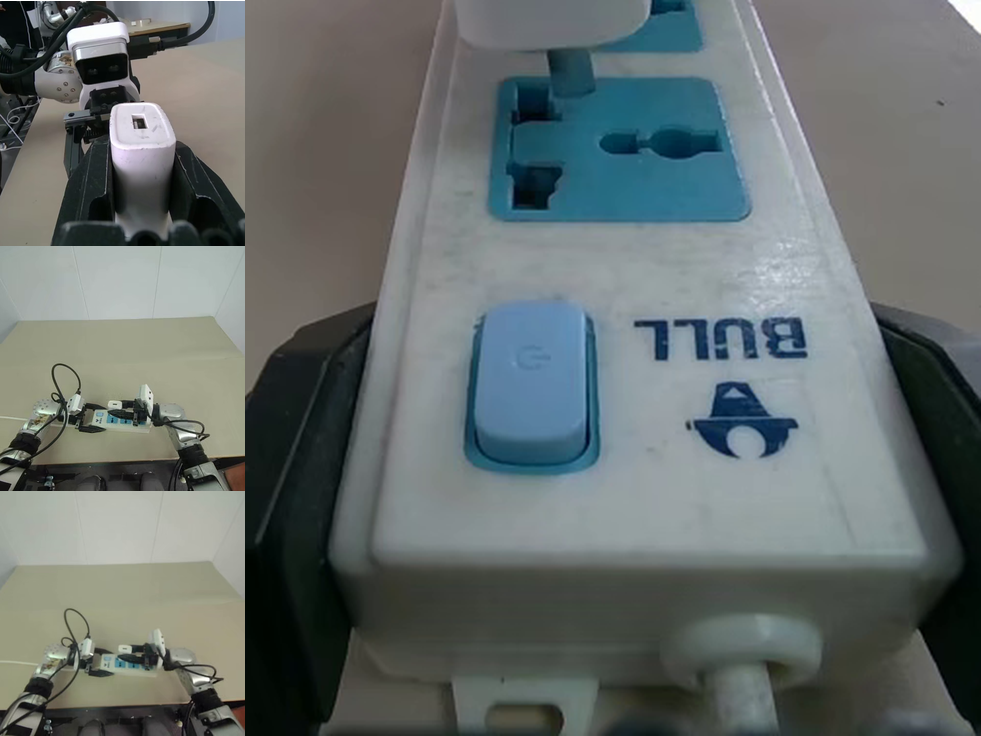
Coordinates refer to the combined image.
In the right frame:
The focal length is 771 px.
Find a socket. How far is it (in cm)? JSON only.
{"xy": [618, 151], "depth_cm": 11.1}
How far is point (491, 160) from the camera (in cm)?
10.5
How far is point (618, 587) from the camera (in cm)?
6.8
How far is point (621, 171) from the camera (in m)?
0.102
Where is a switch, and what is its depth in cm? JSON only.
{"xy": [534, 380], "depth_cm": 7.5}
